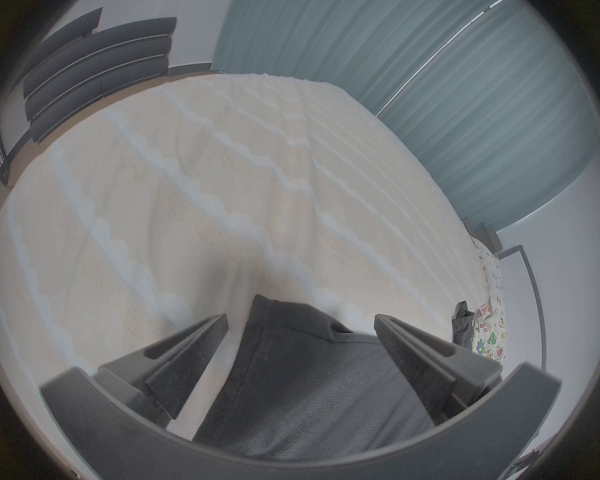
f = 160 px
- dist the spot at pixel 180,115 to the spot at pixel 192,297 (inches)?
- 7.9 inches
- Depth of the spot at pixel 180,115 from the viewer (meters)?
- 0.134 meters
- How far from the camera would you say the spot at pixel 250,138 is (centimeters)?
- 16.9 centimeters
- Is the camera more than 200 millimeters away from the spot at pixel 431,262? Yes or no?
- yes
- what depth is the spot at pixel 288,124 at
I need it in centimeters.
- 22.0 centimeters
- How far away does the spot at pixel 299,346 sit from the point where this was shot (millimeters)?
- 88 millimeters
